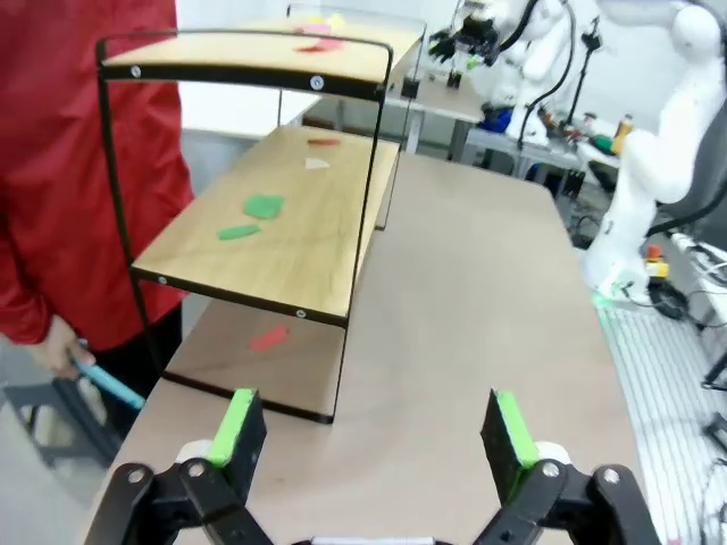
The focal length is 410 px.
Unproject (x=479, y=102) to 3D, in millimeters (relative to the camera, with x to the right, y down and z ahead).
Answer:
(622, -989, 2104)

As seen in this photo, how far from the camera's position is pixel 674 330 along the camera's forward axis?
33.88 inches

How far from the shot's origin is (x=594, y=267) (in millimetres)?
912

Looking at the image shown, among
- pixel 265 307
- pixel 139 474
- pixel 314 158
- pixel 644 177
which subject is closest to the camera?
pixel 139 474

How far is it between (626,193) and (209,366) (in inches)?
35.57

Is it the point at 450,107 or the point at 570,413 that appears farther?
the point at 450,107

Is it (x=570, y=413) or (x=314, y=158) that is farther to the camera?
(x=314, y=158)

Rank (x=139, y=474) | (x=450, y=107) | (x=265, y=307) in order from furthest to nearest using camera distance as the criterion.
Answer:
(x=450, y=107) → (x=265, y=307) → (x=139, y=474)

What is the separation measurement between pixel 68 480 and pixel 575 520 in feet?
5.04

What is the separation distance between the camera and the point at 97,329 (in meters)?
0.54

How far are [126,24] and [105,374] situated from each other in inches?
20.97

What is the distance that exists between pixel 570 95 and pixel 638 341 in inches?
91.32

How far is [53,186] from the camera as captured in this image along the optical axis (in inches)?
15.10

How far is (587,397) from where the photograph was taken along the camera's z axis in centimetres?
49.4

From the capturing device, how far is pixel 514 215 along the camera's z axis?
0.86 metres

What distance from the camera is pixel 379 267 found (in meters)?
0.65

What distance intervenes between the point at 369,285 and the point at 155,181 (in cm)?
36.2

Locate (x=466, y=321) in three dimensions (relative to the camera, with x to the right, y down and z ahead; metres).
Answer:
(0.140, 0.060, 0.578)

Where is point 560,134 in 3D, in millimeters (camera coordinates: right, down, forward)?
(1109, -839, 2106)

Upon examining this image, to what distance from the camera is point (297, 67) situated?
0.688 feet

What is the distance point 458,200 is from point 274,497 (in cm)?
70.6

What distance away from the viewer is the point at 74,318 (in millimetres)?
503

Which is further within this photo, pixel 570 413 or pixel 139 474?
pixel 570 413
